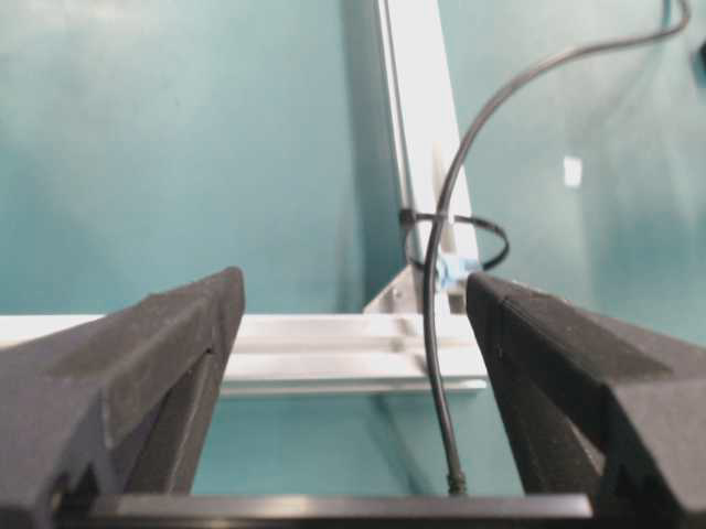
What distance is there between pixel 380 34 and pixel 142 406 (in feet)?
1.216

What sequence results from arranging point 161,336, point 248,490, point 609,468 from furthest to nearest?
1. point 248,490
2. point 161,336
3. point 609,468

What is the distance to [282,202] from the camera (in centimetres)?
37.4

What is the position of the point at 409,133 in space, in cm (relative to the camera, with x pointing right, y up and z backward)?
(3.8, 6.9, -38.2)

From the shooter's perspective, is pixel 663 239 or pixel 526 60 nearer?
pixel 663 239

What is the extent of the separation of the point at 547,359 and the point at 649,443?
2.6 centimetres

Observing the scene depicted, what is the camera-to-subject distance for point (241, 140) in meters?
0.388

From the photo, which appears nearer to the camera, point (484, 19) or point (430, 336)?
point (430, 336)

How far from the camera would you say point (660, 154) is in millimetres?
433

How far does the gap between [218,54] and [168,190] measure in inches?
3.86

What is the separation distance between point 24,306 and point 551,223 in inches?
10.97

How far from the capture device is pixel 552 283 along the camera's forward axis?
37.9 cm

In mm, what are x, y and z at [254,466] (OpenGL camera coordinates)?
(-38, -92, -312)

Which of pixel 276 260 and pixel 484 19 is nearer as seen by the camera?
pixel 276 260

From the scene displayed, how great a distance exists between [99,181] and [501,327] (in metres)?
0.280

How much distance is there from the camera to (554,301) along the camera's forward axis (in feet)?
0.434

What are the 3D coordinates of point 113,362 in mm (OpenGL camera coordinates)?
(-35, -16, -107)

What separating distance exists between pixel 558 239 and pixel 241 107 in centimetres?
19.4

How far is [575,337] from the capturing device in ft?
0.361

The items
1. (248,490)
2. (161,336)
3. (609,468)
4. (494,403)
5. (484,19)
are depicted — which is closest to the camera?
(609,468)

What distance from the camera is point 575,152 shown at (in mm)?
423

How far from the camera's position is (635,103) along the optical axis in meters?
0.449

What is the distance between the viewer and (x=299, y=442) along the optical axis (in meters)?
0.320
